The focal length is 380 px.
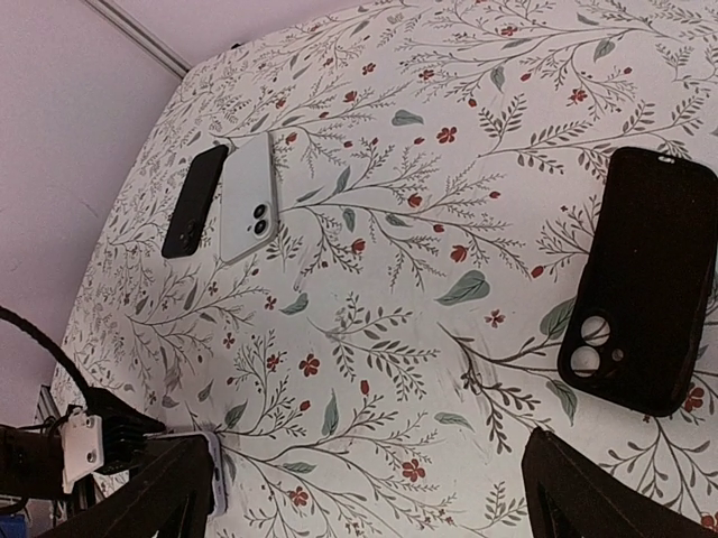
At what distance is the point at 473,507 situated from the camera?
17.8cm

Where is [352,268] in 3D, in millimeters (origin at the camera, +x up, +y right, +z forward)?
(-1, -6, 277)

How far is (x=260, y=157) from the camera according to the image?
37.6 cm

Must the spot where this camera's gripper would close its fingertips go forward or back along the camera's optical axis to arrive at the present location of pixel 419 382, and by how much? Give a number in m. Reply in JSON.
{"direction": "forward", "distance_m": 0.129}

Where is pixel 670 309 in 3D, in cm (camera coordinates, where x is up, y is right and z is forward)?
(-2.3, 16.4, 15.7)

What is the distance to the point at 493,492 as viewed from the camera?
176mm

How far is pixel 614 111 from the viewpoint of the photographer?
0.213 metres

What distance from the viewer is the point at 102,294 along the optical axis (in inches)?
19.60

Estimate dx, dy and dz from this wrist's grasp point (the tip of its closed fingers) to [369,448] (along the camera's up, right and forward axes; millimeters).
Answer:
(-61, 4, 128)

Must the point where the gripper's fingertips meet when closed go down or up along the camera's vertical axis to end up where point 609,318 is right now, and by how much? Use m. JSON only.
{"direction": "up", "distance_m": 0.025}

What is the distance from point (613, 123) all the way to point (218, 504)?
16.43 inches

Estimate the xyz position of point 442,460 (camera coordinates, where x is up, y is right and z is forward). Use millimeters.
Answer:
(-110, 47, 198)

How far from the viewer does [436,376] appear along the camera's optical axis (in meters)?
0.219

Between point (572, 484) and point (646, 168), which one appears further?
point (646, 168)

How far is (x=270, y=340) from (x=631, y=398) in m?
0.250

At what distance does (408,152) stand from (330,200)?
7.5 centimetres

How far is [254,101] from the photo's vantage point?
0.450 metres

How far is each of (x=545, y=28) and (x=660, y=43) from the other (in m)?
0.103

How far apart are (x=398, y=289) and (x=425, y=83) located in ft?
0.621

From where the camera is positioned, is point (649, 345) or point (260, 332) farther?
point (260, 332)

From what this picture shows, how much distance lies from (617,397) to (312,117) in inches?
14.01

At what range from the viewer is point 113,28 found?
1.836 ft

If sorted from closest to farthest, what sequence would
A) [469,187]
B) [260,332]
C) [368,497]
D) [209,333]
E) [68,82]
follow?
1. [368,497]
2. [469,187]
3. [260,332]
4. [209,333]
5. [68,82]

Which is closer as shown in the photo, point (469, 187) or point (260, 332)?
point (469, 187)

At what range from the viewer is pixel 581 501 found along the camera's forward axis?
6.2 cm

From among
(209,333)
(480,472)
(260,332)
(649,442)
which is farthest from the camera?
(209,333)

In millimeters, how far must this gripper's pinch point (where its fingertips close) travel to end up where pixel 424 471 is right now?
131
